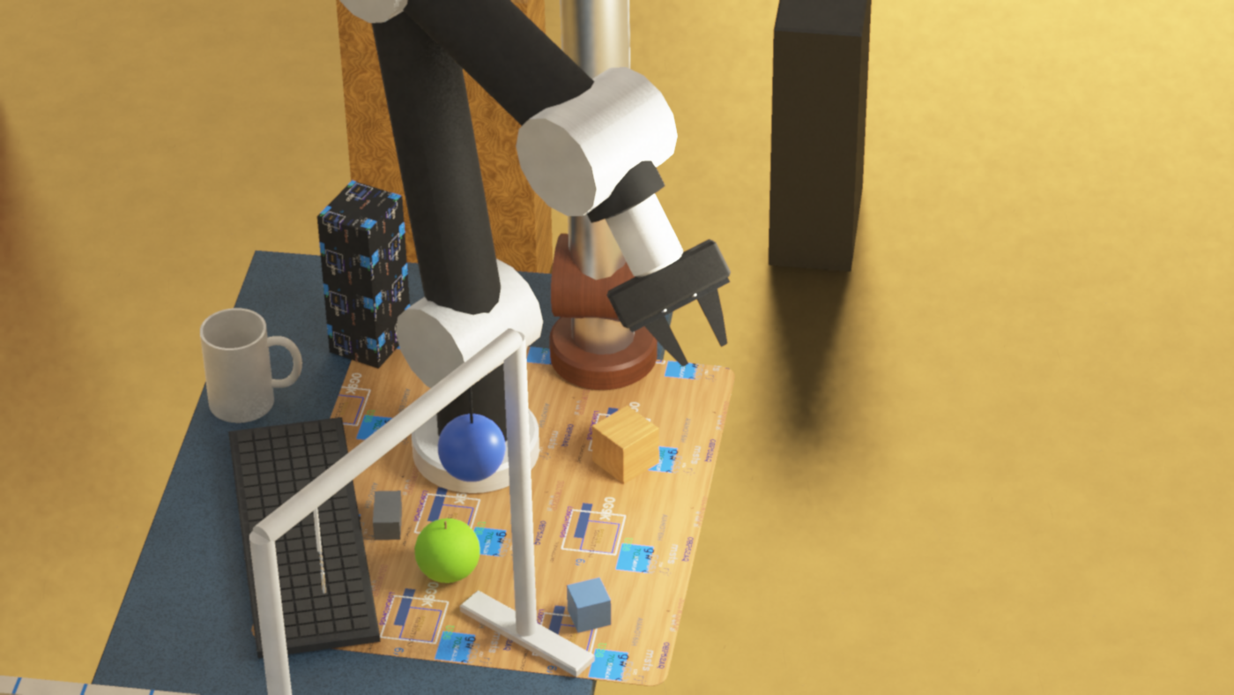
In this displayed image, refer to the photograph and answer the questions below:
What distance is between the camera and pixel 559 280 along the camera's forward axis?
3.55 meters

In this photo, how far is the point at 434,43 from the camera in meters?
3.19

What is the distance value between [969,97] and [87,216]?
1.52m

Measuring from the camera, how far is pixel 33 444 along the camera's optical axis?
15.571 ft

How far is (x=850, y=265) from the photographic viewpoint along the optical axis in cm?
503.5

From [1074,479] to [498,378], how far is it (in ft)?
4.85

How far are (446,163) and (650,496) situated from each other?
18.51 inches

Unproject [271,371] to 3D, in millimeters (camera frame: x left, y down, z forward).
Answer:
(397, 28, 3591)

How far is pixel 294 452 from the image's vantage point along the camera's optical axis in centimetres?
352.0

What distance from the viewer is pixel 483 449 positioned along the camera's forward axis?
3.04 m

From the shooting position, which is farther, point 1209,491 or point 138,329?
point 138,329

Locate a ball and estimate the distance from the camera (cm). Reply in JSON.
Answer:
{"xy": [471, 448], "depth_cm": 304.0}

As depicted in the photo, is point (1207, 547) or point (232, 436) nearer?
point (232, 436)

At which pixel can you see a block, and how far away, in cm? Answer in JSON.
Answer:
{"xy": [387, 515], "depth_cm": 342.3}

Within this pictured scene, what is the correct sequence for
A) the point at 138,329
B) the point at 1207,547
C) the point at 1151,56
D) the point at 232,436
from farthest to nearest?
the point at 1151,56, the point at 138,329, the point at 1207,547, the point at 232,436

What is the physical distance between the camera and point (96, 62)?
18.162 feet

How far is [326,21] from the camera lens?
562.6 cm

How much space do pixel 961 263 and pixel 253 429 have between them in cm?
180.7

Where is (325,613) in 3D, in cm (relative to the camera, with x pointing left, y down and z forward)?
(30.9, 28.2, 332.0)
